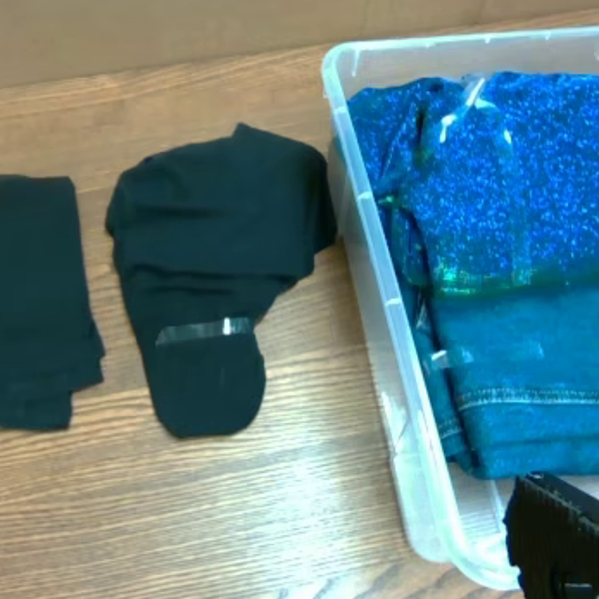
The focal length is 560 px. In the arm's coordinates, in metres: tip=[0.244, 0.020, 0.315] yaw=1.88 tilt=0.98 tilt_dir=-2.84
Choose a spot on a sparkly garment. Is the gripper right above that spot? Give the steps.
Sparkly garment: at (506, 154)
Going straight down, the gripper lands at: (243, 584)
Error right in the image: about 0.180 m
Error up in the image: about 0.258 m
Image right, in the arm's axes = (cos(yaw), sin(yaw)) = (cos(1.88), sin(1.88)) = (-0.304, 0.953)
Image up, in the arm's axes = (-sin(yaw), cos(yaw)) = (-0.953, -0.304)
Move = error right * image right + error up * image up = 0.180 * (-0.304, 0.953) + 0.258 * (-0.953, -0.304) = (-0.301, 0.093) m
Goal = tip + move = (0.244, 0.020) + (-0.301, 0.093) = (-0.057, 0.113) m
Distance to move = sqrt((-0.301)^2 + 0.093^2) = 0.315 m
Lined up (within 0.02 m)? 0.315 >= 0.02, so no
